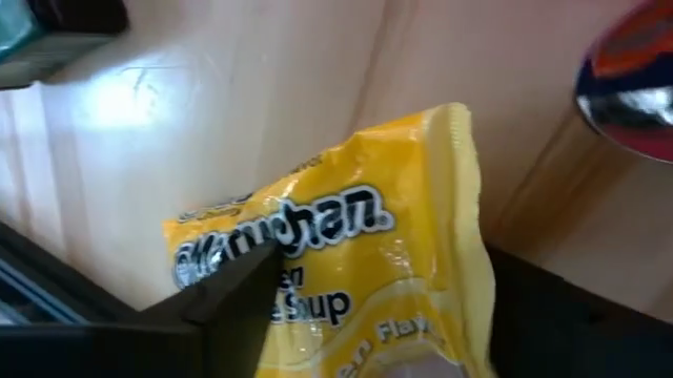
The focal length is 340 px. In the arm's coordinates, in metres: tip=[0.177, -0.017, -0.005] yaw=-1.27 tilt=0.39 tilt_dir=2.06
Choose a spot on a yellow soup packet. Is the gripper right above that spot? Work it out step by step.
Yellow soup packet: pixel (347, 252)
Where the gripper would land: (370, 251)
Error right in the image ≈ 0.000 m
Error up in the image ≈ 0.014 m
Image right, in the arm's axes = (cos(yaw), sin(yaw)) = (cos(-1.27), sin(-1.27)) = (0.296, -0.955)
Image up, in the arm's axes = (-sin(yaw), cos(yaw)) = (0.955, 0.296)
Move = error right * image right + error up * image up = 0.000 * (0.296, -0.955) + 0.014 * (0.955, 0.296) = (0.013, 0.004) m
Target = tip + move = (0.177, -0.017) + (0.013, 0.004) = (0.190, -0.013) m
Length of the move = sqrt(0.013^2 + 0.004^2) = 0.014 m
Lined up (within 0.02 m)? 0.014 < 0.02, so yes
